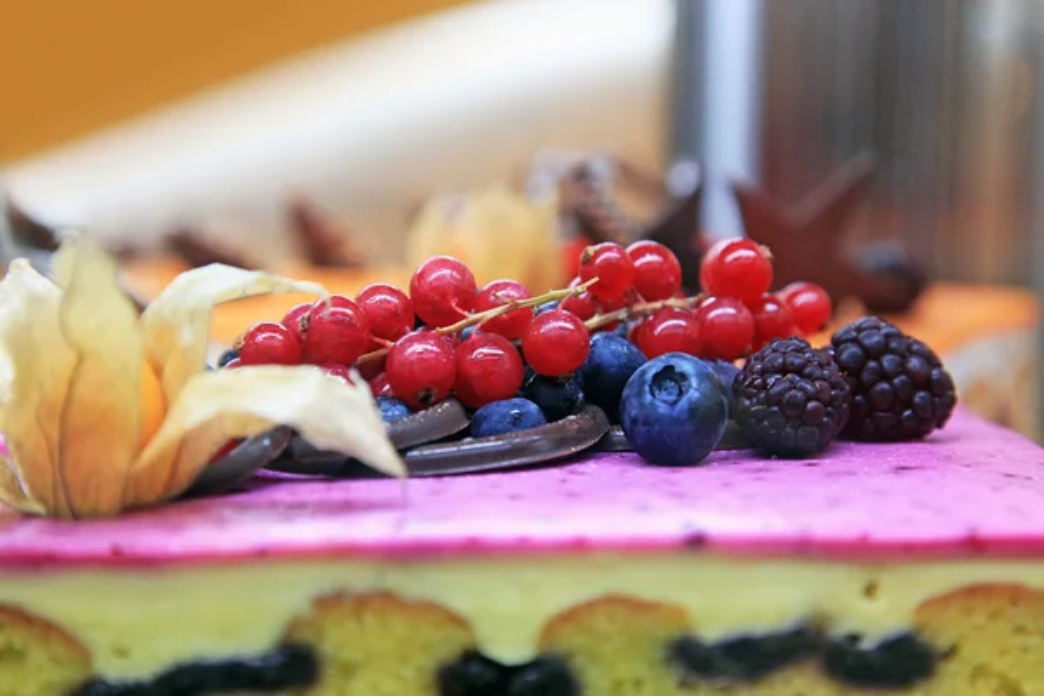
front-most of the dried physalis leaf at (96, 380), the red currant cluster ... the dried physalis leaf
front-most of the dried leaf at (256, 414), the blackberry at (891, 381) ... the dried leaf
distance the dried leaf at (256, 414) to the red currant cluster at (522, 334) ... 50mm
